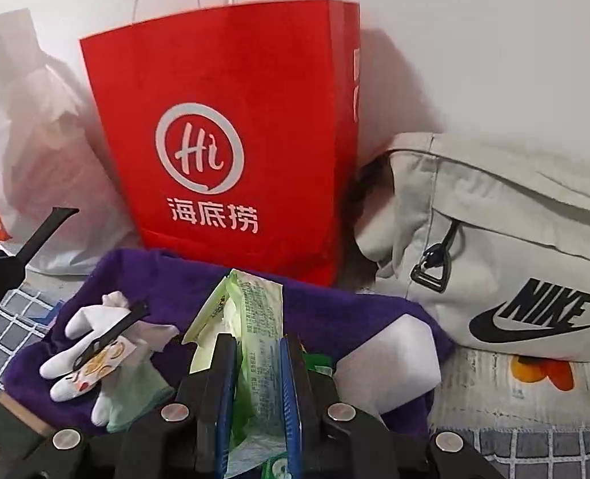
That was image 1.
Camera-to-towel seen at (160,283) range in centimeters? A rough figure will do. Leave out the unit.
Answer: 35
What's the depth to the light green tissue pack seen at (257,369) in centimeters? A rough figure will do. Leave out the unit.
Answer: 11
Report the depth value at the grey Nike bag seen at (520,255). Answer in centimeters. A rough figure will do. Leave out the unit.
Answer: 24
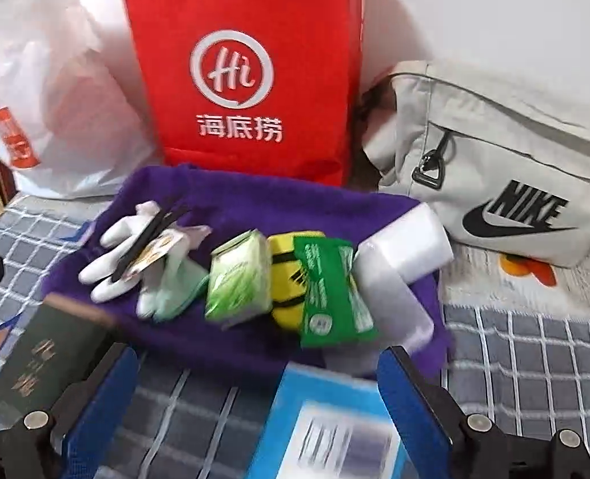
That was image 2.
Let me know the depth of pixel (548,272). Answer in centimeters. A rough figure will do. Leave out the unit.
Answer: 34
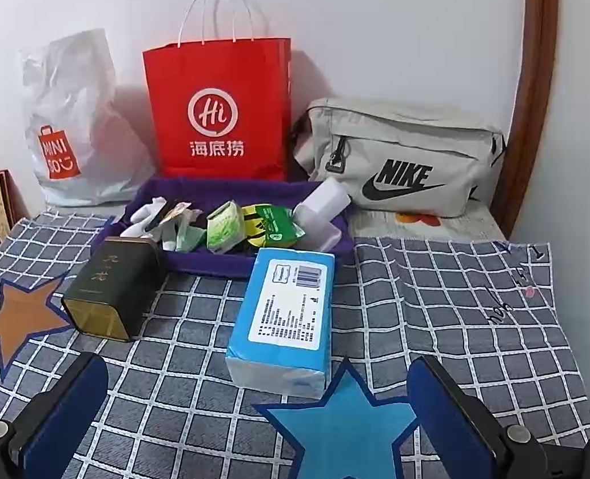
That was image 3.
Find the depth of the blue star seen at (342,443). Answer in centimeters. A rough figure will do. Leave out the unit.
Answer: 27
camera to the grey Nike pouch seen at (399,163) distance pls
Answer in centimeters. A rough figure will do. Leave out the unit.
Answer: 55
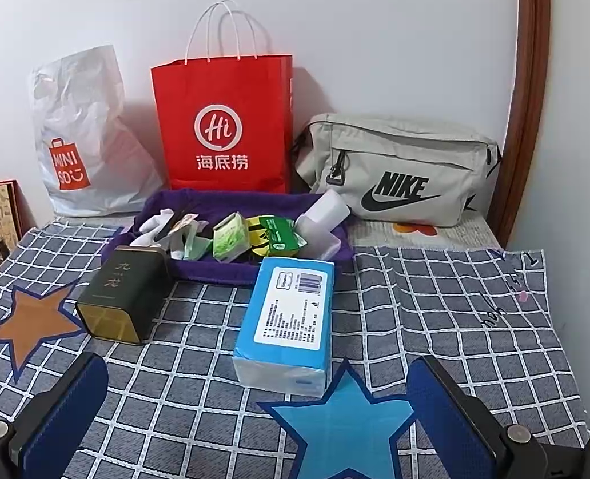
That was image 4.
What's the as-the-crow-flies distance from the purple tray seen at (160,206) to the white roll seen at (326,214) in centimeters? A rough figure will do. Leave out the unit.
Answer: 31
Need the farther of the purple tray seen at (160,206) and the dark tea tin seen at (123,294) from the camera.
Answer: purple tray
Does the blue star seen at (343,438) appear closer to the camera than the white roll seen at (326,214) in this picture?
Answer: Yes.
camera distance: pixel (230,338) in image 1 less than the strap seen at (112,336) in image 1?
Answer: Yes.
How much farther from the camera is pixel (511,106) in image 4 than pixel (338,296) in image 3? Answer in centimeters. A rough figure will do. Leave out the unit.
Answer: 19
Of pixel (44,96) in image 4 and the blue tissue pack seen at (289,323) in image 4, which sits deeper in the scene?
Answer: pixel (44,96) in image 4
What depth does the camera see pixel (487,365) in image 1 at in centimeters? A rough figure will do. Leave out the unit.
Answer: 29
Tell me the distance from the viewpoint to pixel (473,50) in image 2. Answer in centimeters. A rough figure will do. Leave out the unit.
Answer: 35
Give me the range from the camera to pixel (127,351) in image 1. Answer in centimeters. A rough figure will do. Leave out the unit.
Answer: 24
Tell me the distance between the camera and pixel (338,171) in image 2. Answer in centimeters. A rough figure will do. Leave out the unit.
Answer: 38
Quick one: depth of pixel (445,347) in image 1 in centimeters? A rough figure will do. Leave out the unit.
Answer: 26
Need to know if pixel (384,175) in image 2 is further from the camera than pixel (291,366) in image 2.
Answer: Yes.
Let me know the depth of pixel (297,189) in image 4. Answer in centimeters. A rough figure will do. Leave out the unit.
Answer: 69
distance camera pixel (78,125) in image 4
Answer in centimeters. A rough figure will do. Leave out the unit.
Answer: 49
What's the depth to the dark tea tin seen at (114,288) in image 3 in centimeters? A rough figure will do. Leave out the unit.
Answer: 34
